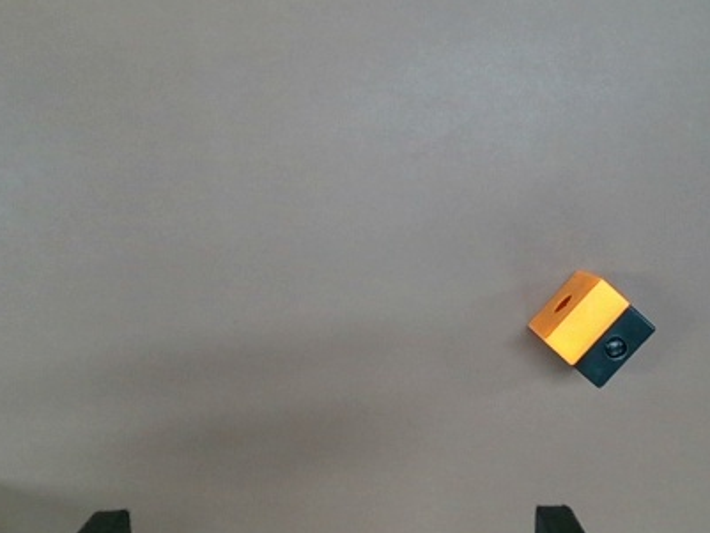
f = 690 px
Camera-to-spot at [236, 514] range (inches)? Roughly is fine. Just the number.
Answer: 27
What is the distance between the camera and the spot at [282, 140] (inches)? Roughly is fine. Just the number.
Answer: 25
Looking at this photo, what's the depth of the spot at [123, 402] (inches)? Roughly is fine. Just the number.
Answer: 26
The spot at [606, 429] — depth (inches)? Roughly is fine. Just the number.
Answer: 25
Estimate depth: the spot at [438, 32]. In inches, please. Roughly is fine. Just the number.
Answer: 24
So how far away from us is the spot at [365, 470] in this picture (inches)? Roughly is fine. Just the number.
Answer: 26
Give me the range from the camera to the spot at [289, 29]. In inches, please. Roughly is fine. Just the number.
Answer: 24
